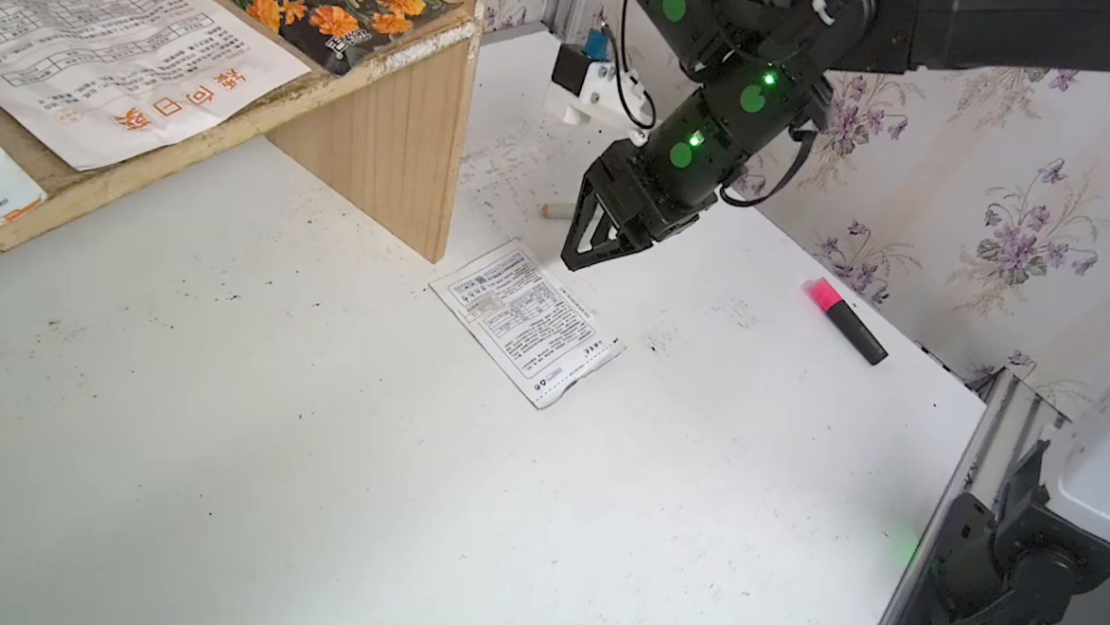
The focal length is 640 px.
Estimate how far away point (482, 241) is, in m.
0.60
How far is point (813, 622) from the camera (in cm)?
48.1
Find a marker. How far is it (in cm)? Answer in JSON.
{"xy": [824, 294], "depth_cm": 70.8}
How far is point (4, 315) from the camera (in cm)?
42.2
